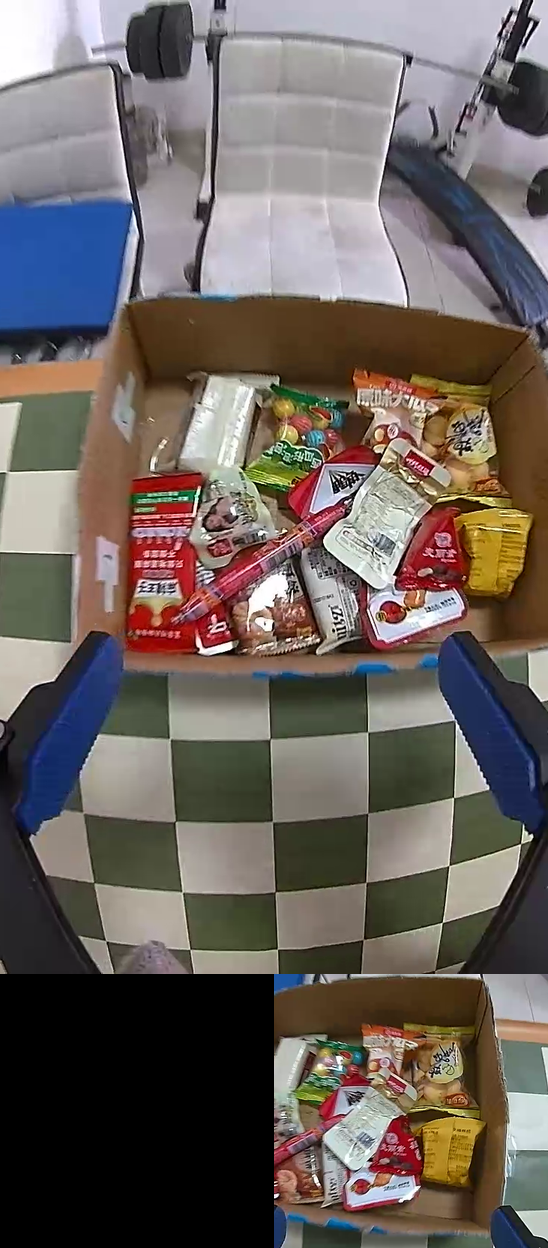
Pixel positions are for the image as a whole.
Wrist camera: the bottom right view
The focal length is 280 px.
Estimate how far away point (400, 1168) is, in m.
0.29
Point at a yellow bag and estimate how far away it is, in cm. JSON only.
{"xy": [450, 1155], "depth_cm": 27.3}
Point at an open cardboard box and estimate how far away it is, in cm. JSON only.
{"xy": [353, 1006], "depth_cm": 32.0}
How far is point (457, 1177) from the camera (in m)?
0.28
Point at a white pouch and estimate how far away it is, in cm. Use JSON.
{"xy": [362, 1132], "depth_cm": 31.0}
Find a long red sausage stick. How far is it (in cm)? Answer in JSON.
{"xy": [295, 1150], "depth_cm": 32.3}
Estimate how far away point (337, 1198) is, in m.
0.31
